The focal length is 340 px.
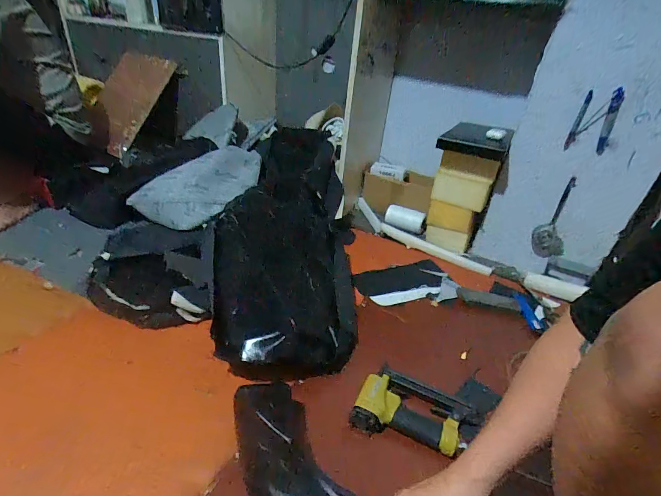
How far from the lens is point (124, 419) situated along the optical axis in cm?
53.6

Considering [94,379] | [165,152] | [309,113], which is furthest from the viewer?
[309,113]

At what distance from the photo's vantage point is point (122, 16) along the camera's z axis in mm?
1332

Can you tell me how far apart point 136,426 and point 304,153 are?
911 mm

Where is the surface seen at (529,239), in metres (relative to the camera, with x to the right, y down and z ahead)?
(0.567, -0.025, 0.986)

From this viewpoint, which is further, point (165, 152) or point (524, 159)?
point (165, 152)

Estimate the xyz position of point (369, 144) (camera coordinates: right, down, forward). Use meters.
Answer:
(0.157, -0.414, 1.381)

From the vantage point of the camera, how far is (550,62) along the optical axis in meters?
0.877

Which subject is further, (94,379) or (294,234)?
(294,234)

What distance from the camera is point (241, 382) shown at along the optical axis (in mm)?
584

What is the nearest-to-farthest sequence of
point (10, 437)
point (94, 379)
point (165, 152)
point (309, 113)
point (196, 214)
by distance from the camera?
point (10, 437)
point (94, 379)
point (196, 214)
point (165, 152)
point (309, 113)

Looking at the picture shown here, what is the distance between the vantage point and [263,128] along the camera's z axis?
3.951ft

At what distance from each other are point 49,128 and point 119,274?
615 mm

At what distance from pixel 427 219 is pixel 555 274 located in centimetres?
37.9

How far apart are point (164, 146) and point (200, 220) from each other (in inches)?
19.14

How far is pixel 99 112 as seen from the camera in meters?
1.103

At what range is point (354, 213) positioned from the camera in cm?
120.1

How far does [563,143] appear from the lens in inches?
36.13

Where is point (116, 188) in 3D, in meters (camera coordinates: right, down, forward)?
(-0.724, -0.201, 1.163)

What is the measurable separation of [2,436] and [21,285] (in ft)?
1.234

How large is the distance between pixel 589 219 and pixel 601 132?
224mm

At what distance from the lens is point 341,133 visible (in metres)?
1.193

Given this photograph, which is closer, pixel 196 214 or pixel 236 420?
pixel 236 420
